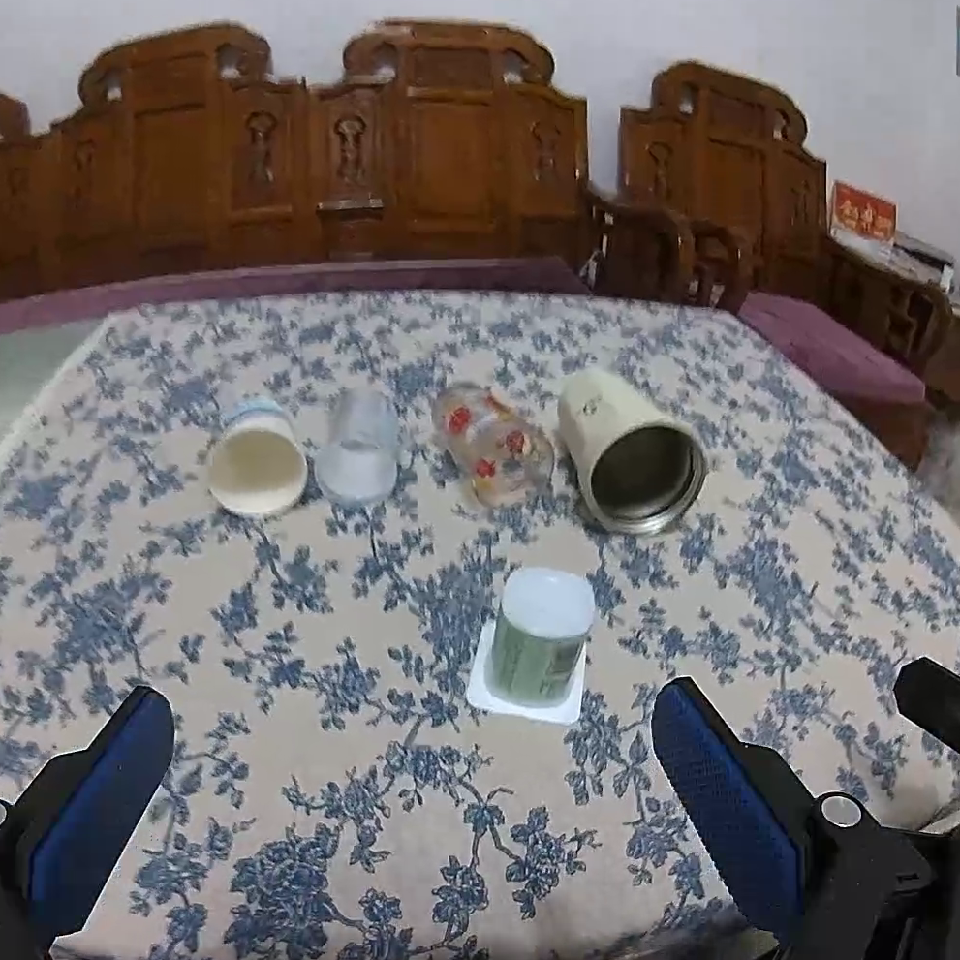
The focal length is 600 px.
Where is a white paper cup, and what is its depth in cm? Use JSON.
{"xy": [257, 471], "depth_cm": 41.1}
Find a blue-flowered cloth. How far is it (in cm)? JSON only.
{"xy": [343, 825], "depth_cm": 25.0}
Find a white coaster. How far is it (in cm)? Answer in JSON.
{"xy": [563, 711], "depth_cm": 30.2}
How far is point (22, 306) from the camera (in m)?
1.240
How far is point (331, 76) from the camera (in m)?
1.172
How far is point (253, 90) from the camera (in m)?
1.150
